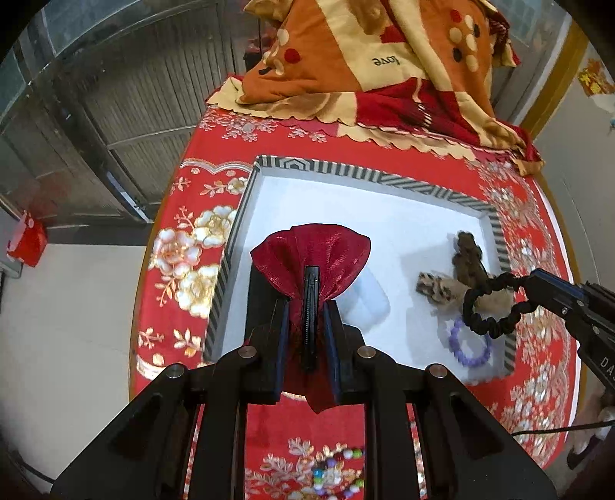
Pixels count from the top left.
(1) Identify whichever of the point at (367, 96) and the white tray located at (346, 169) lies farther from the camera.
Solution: the point at (367, 96)
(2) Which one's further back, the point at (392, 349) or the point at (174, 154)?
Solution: the point at (174, 154)
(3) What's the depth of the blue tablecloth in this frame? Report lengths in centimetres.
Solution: I don't see the blue tablecloth anywhere in the frame.
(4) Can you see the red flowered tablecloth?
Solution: yes
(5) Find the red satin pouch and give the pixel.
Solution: (311, 250)
